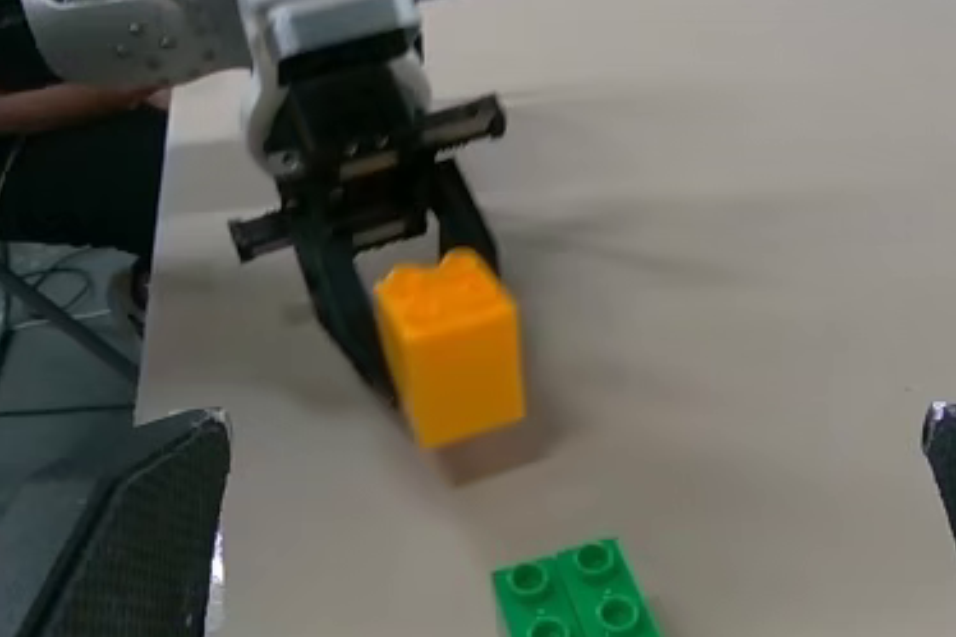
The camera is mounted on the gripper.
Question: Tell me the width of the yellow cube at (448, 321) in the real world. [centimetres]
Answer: 3.5cm.

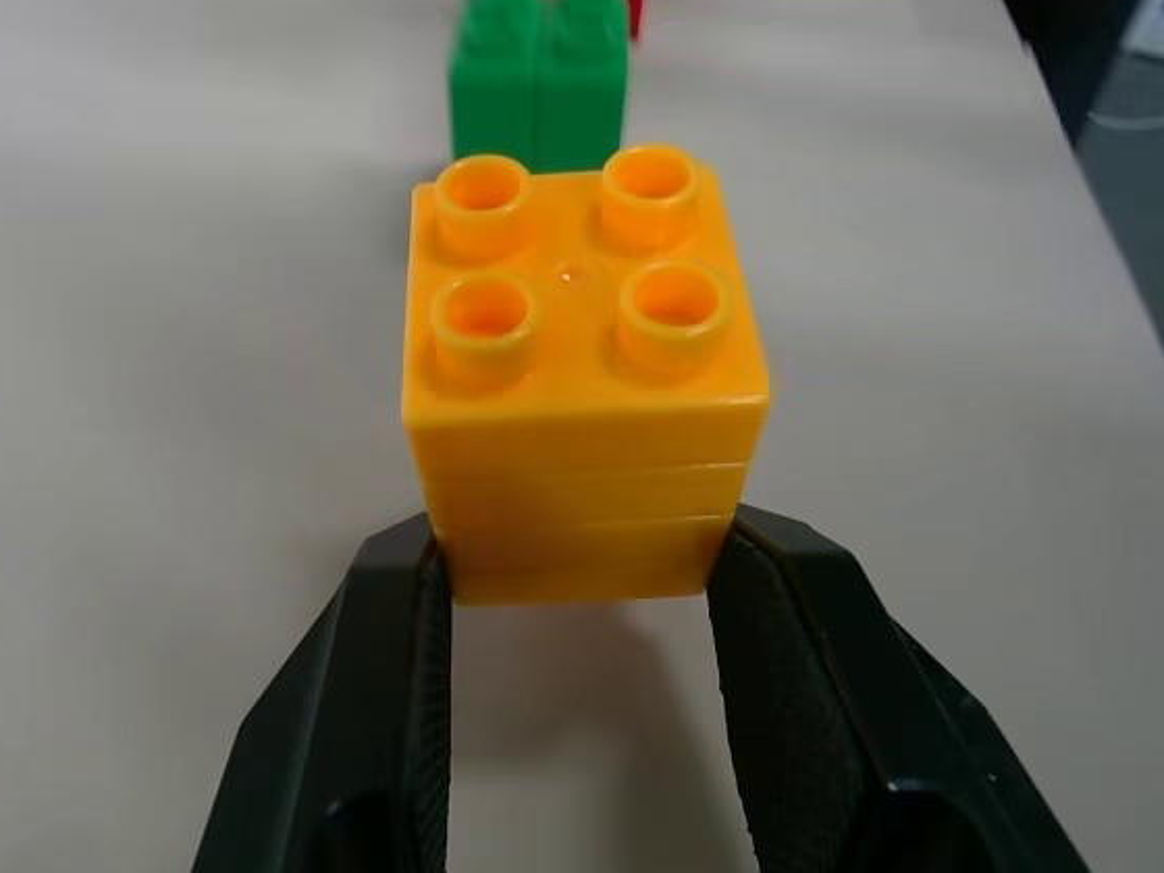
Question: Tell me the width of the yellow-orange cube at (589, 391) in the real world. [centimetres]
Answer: 3.4cm.

